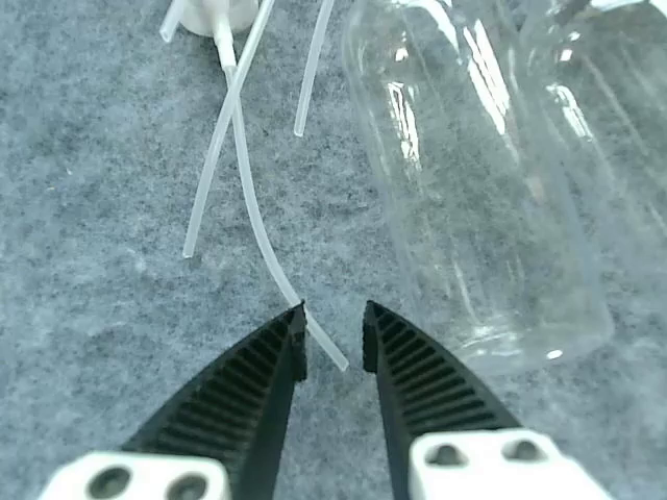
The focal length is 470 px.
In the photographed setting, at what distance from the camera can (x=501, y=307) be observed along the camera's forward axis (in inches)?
5.13

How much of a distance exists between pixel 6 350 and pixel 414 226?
0.128 meters

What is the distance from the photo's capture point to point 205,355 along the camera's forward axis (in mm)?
137

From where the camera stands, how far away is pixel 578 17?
134 millimetres

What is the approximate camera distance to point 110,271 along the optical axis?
0.463 ft

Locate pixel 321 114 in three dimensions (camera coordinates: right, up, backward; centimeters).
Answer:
(-0.4, 4.0, -13.9)

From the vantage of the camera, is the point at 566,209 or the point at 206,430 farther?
the point at 566,209

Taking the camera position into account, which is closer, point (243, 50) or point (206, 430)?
point (206, 430)

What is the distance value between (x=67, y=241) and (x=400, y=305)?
0.102 m

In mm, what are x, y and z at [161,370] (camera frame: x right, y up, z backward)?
(-51, -35, -138)

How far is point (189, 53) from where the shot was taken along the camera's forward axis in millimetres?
144

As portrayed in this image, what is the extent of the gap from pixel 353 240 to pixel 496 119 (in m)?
0.053

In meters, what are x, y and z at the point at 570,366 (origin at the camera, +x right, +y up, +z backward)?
(0.064, -0.032, -0.128)

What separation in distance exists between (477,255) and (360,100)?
5.6 cm

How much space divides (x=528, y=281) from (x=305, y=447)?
7.7 cm

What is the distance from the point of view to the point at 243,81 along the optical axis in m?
0.141

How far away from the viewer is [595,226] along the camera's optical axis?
13.0 centimetres

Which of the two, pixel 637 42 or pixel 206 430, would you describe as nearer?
pixel 206 430

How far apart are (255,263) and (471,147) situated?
7.0 centimetres

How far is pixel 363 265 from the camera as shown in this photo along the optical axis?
13.5 centimetres

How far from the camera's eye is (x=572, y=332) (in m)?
0.128
